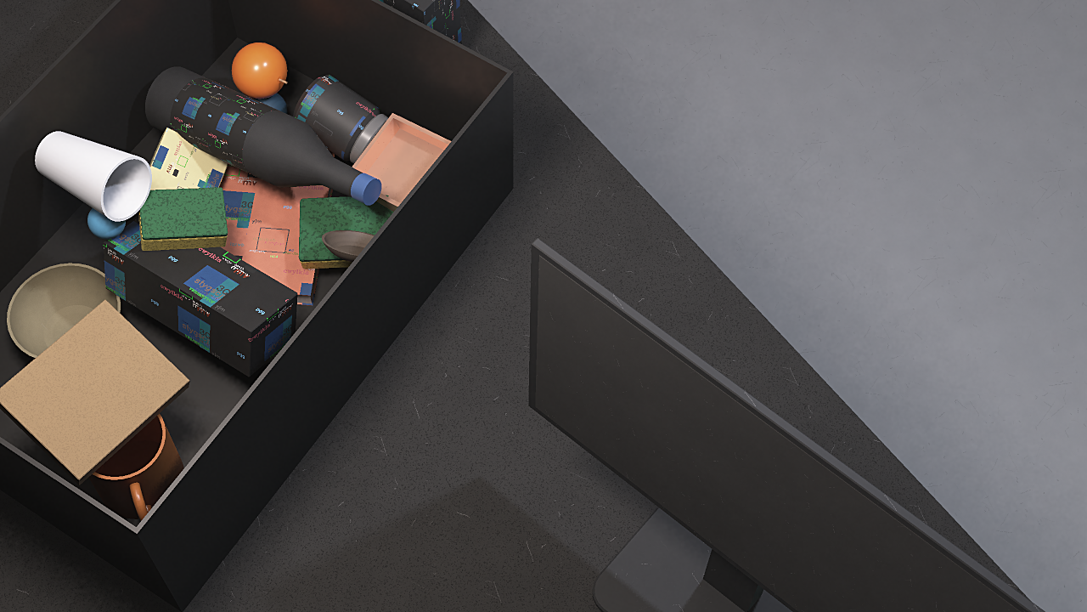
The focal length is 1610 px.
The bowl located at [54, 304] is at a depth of 1.75 metres.
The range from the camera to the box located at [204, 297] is 1.64 metres.
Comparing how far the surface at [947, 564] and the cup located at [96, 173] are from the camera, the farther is the cup located at [96, 173].
